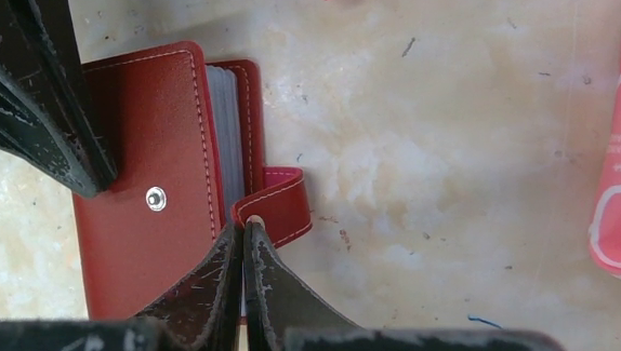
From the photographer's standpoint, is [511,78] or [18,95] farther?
[511,78]

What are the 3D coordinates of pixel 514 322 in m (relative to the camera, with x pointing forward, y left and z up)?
(0.172, -0.071, -0.051)

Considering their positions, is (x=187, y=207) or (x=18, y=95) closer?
(x=18, y=95)

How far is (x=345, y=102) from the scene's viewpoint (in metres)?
0.172

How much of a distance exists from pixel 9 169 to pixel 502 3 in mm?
214

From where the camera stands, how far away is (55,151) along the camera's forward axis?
0.140m

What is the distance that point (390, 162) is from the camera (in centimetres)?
17.2

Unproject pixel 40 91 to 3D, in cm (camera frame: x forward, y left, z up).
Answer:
(12.3, 7.6, 2.4)

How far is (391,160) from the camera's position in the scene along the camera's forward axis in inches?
6.78

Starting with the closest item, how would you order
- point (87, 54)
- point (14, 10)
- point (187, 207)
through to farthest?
point (14, 10)
point (187, 207)
point (87, 54)

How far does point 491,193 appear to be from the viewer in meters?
0.168

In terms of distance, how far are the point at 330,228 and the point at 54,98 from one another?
105mm

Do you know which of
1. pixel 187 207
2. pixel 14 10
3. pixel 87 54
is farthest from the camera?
pixel 87 54

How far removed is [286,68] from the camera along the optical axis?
6.86 inches

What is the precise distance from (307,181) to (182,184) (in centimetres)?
4.8

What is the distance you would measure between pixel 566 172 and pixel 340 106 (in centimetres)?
7.7

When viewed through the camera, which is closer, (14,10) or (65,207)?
(14,10)

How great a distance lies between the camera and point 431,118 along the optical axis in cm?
16.8

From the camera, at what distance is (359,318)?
0.597 feet

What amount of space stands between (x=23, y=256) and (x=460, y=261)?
191mm

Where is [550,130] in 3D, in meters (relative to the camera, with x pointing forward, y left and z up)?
(0.162, -0.078, 0.015)

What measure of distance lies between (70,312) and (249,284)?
0.152 metres

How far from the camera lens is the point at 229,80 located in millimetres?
170
